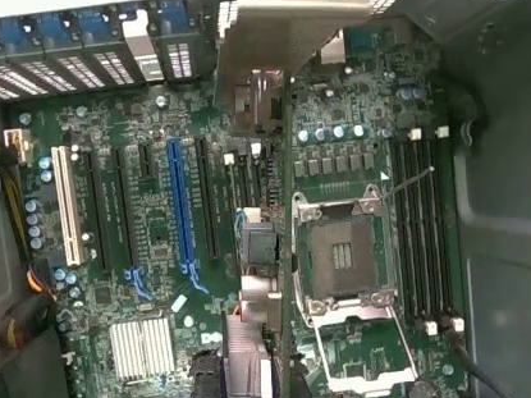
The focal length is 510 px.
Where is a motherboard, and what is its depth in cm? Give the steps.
Location: (156, 207)
Edges: (33, 251), (454, 221)
Apparent span = sqrt((454 - 33)^2 + (251 - 221)^2) = 422 px
Actual span ≈ 31.7 cm
Depth = focal length * actual span / apparent span = 510 * 31.7 / 422 = 38.3 cm
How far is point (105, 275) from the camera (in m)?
0.376
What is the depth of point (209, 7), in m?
0.279
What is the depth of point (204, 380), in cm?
13.3
